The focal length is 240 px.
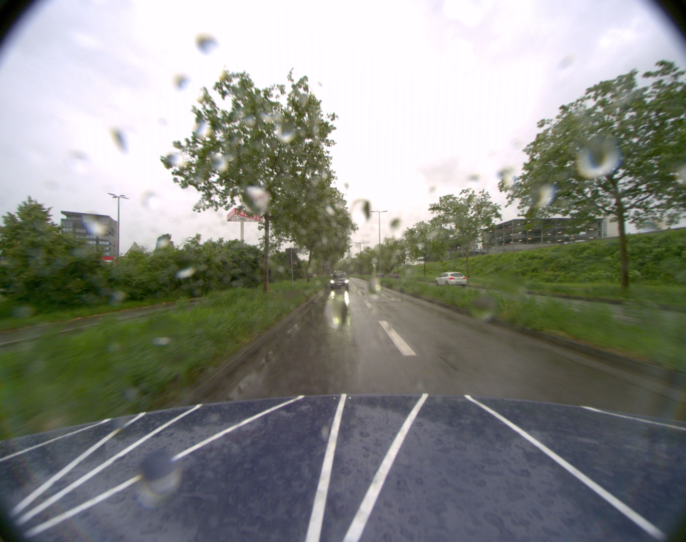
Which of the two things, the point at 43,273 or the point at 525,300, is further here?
the point at 43,273

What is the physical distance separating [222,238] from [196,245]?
998 centimetres

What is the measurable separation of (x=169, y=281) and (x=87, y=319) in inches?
226

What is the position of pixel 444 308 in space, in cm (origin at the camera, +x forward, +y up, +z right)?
(1010, -145, 421)

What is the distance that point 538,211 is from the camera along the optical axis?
16291mm

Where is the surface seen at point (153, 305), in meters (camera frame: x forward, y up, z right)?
(12.24, -1.63, -9.72)

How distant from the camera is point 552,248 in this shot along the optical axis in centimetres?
3657

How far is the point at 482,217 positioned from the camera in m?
26.5

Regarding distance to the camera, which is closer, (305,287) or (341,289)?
(305,287)

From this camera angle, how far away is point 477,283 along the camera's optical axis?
23103 mm

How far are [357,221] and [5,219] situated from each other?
25.5 m

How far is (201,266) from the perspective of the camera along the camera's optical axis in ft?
50.9

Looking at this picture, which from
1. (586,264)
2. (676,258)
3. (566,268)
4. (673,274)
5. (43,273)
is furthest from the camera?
(566,268)

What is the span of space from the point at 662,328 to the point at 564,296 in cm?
1232

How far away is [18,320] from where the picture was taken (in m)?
8.04

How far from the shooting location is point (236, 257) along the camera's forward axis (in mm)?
23153

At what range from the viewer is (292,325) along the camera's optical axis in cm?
791

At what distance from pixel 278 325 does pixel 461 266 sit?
6095 cm

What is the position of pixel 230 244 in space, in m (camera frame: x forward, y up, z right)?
(25.11, 3.03, -11.89)

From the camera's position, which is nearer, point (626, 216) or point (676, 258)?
point (626, 216)

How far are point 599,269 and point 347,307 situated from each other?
30.9m

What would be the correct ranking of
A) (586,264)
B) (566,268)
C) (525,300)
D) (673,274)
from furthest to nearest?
(566,268)
(586,264)
(673,274)
(525,300)

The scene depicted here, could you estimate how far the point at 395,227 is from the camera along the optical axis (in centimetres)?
5867
